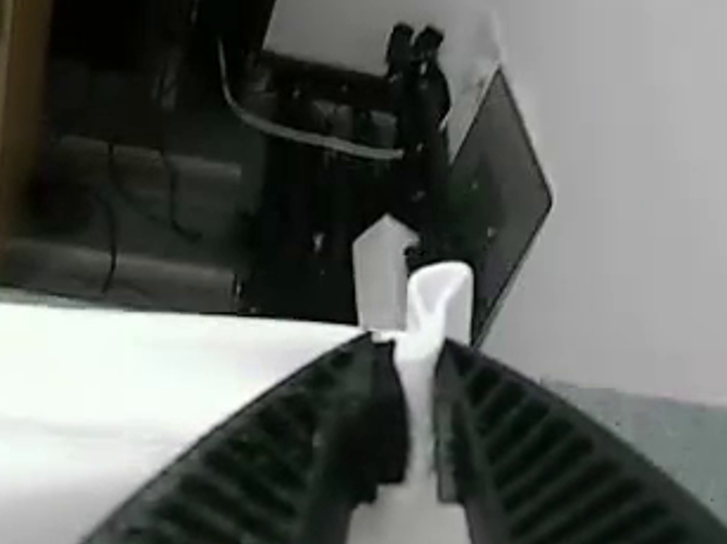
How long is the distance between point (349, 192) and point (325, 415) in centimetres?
116.8

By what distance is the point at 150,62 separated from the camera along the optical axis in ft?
4.49

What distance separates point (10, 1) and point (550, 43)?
50.4 cm

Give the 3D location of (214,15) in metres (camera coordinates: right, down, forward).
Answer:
(-0.182, -0.314, 1.323)

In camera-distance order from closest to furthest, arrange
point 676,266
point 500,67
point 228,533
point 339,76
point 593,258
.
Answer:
point 228,533
point 676,266
point 593,258
point 500,67
point 339,76

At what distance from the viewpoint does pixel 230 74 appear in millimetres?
1355

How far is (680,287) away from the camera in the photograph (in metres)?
0.78

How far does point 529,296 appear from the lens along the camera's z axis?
3.398 ft

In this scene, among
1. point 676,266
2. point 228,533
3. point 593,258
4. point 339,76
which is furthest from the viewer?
point 339,76

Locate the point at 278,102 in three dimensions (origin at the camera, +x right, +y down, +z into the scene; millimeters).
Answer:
(-105, -209, 1333)

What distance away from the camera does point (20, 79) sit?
1126mm

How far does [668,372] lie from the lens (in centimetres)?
78.5

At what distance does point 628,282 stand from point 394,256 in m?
0.34

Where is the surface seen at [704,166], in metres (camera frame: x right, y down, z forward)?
(0.249, -0.076, 0.764)

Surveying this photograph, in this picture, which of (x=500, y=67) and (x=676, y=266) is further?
(x=500, y=67)

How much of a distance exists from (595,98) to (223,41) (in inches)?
22.64

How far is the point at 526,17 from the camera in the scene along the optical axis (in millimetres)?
1105

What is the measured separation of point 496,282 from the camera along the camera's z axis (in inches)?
42.49

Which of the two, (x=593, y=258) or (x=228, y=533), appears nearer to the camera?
(x=228, y=533)

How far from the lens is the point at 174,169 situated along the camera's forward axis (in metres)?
1.34

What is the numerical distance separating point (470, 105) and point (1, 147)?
1.617 ft

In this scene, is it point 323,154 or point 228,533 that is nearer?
point 228,533

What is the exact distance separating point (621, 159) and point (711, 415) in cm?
43.3
